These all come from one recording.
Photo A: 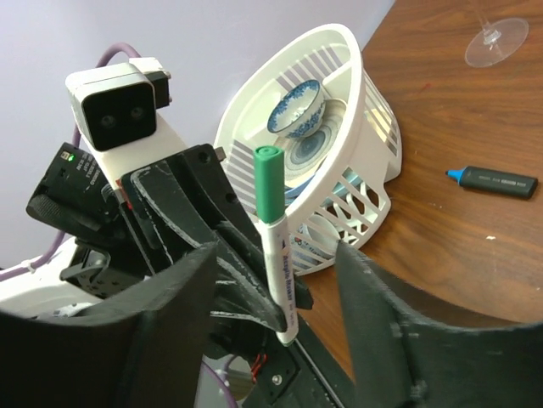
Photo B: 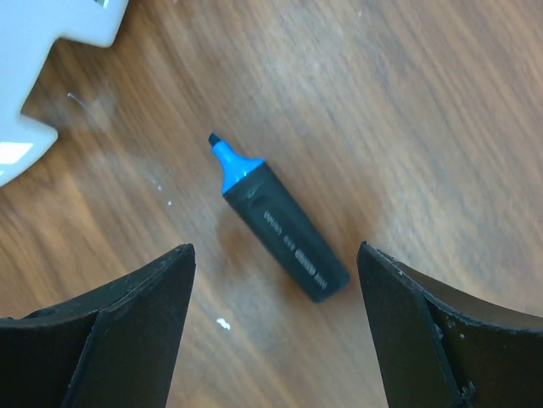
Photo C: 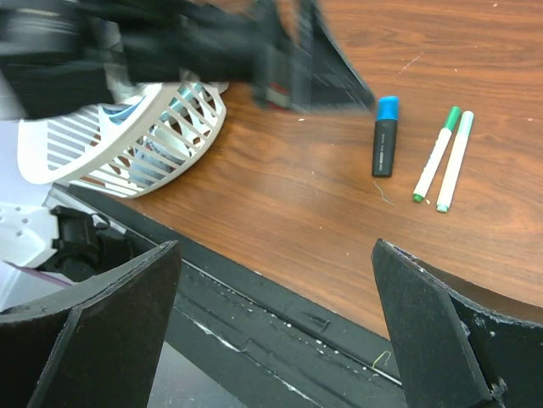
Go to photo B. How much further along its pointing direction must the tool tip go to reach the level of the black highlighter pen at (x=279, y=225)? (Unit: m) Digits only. 0.015
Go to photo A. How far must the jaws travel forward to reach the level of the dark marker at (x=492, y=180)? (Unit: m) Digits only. 0.178
